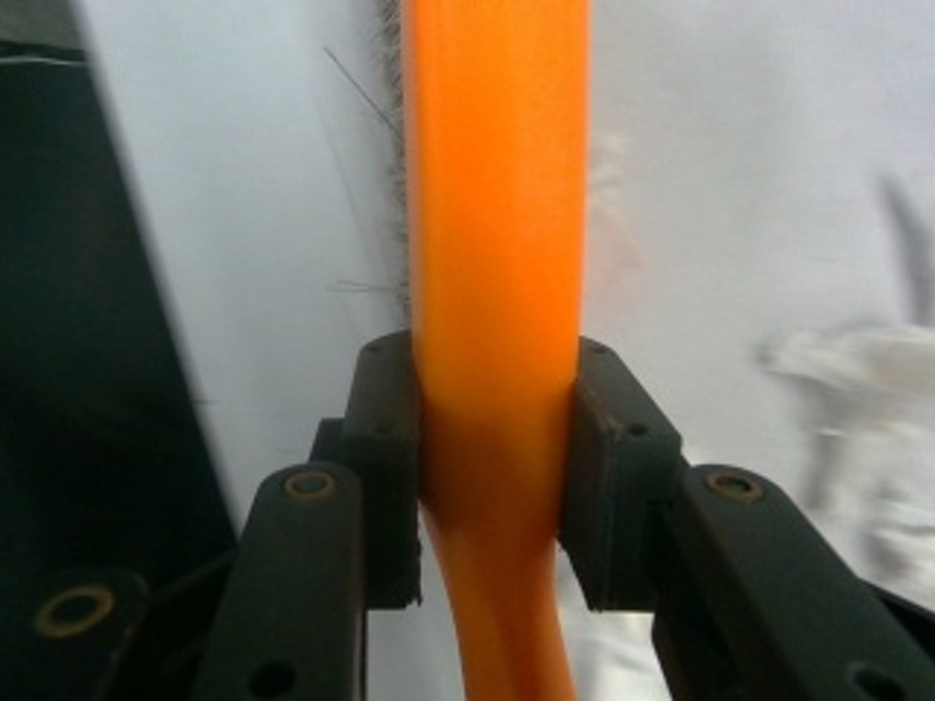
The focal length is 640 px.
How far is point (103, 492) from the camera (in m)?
0.25
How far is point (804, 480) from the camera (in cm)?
14.6
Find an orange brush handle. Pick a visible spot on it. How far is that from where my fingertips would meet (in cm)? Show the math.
Where the fingertips would meet: at (475, 398), depth ≈ 11.2 cm
Orange brush handle: at (498, 51), depth ≈ 7.6 cm
Ahead = object depth - fingertip depth = 7.6 - 11.2 = -3.6 cm
Right of the fingertips ≈ 0.0 cm
Down from the fingertips ≈ -4.4 cm
Distance = √(ahead² + right² + down²) = √((-3.6)² + 0.0² + (-4.4)²) = 5.7 cm
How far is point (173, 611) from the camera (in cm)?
6.4
